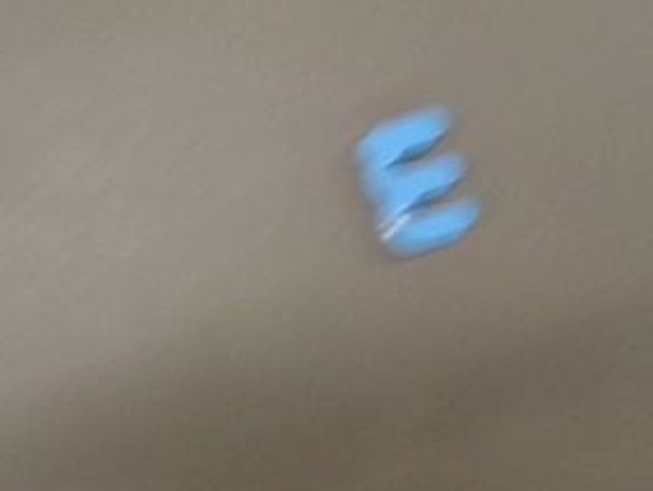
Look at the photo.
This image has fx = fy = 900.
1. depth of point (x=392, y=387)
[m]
0.265 m
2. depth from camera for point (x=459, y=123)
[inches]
10.8 in
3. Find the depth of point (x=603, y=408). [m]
0.277 m
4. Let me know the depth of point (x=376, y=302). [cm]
26.6 cm
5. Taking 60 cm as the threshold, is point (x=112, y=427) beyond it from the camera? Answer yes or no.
No
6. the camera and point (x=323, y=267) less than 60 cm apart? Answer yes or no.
Yes
